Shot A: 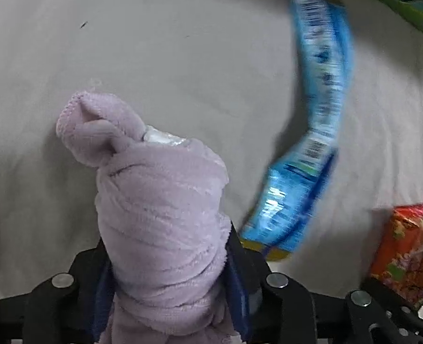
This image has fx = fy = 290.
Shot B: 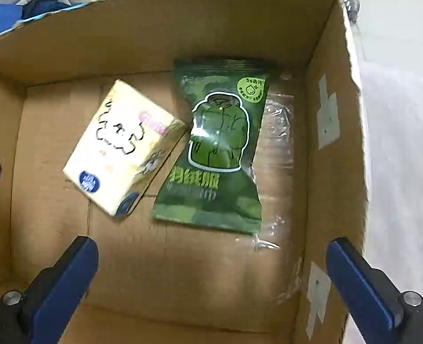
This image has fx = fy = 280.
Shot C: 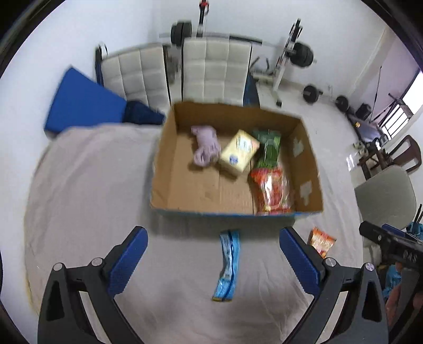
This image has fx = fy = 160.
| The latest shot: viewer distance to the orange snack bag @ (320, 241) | 360 mm |
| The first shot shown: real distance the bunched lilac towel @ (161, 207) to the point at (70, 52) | 123 mm |
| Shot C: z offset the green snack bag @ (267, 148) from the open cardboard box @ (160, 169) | 66 mm |
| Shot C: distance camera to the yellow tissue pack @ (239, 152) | 419 mm |
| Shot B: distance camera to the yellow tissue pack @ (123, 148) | 222 mm |
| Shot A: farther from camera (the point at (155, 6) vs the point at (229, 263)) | The point at (155, 6) |
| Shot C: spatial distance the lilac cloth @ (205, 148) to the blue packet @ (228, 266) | 309 mm |
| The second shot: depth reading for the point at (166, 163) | 244 mm |
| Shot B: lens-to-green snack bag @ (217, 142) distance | 218 mm |
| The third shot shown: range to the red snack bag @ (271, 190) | 384 mm |
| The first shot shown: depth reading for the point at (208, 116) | 168 mm |
